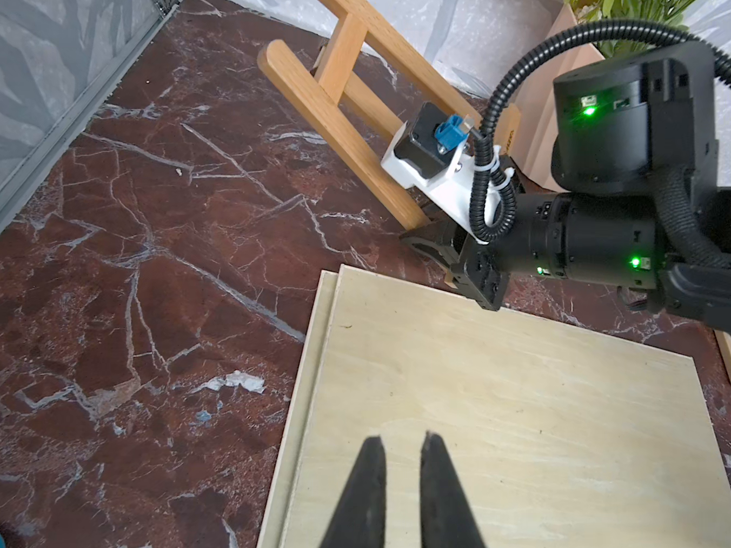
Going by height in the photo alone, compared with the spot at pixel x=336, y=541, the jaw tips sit higher.
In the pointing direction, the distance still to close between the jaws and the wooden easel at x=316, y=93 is 0.207 meters.
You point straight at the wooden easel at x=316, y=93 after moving 0.059 meters to the left and 0.064 meters up.
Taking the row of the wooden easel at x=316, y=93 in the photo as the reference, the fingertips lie below it.
